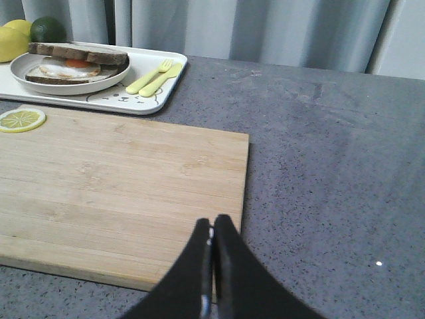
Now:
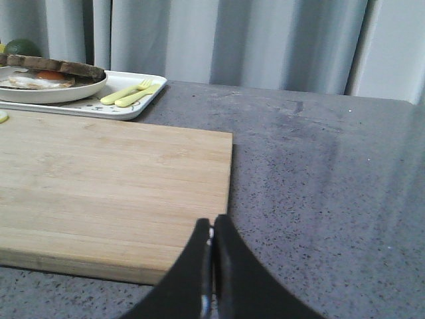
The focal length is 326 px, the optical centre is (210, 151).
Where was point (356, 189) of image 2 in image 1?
[359, 198]
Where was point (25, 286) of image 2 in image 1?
[83, 295]
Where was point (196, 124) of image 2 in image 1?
[215, 117]
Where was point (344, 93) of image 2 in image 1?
[367, 68]
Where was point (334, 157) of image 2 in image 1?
[343, 159]
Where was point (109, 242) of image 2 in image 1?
[145, 261]
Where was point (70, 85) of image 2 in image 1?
[96, 73]
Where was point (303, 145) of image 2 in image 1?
[316, 143]
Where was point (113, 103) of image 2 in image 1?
[138, 92]
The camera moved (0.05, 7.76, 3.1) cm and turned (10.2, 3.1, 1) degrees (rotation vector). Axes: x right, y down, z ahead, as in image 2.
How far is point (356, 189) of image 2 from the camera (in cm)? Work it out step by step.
Match in image 1: (359, 198)
Lens distortion: small
Corrected for the turn = (359, 198) rotated by (-10.2, -3.1, -1) degrees = (345, 255)
Disparity in y = 255 − 189 = 66 px
Pixels from centre = 255 − 151 = 104 px
Depth = (focal length × move down − pixels from centre × move ahead) / disparity = (326 × 7.76 − 104 × 3.1) / 66 = (2529.76 − 322.4) / 66 = 2207.36 / 66 = 33.4 cm
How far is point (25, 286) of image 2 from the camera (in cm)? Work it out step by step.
Match in image 1: (83, 295)
Lens distortion: small
Corrected for the turn = (83, 295) rotated by (-10.2, -3.1, -1) degrees = (51, 379)
Disparity in y = 379 − 286 = 93 px
Pixels from centre = 379 − 151 = 228 px
Depth = (focal length × move down − pixels from centre × move ahead) / disparity = (326 × 7.76 − 228 × 3.1) / 93 = (2529.76 − 706.8) / 93 = 1822.96 / 93 = 19.6 cm
